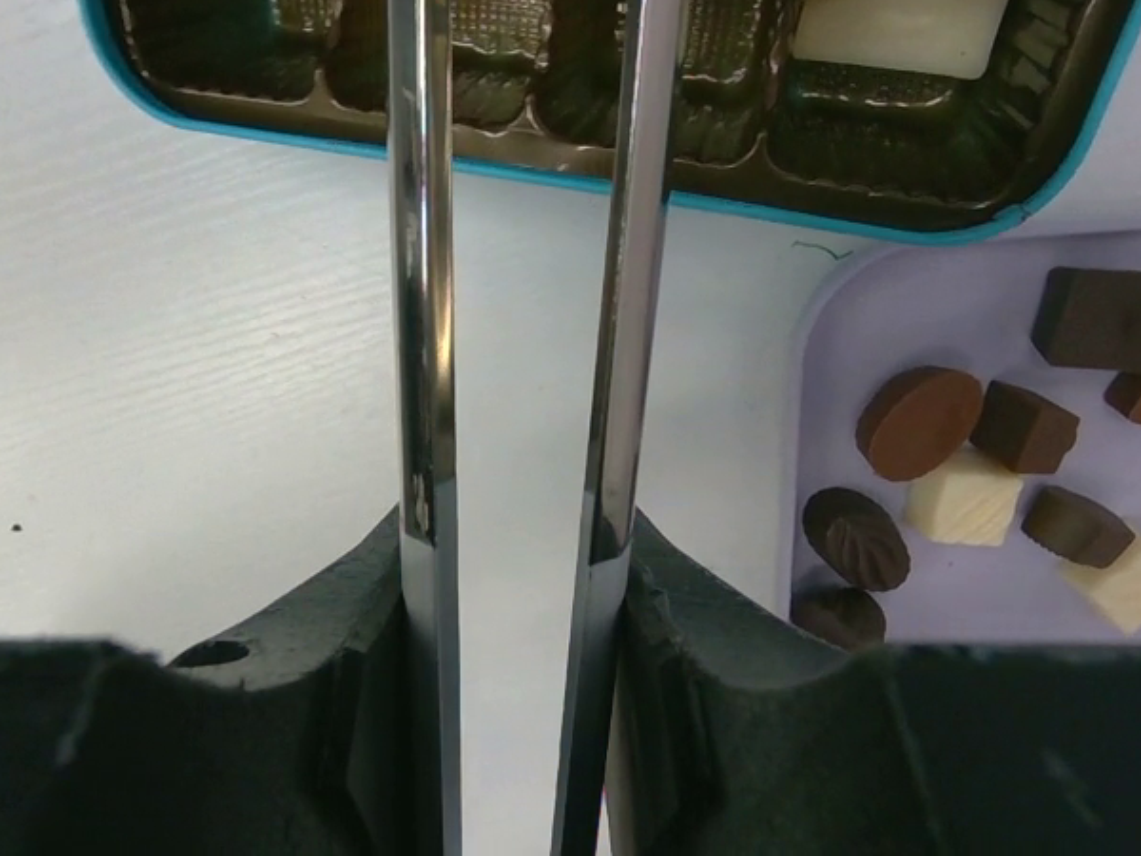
I'm about to grab the chocolate at (x=921, y=413). How wide is it? Answer in a sentence.
Answer: From the image, the width of the chocolate at (x=921, y=413) is estimated at 0.035 meters.
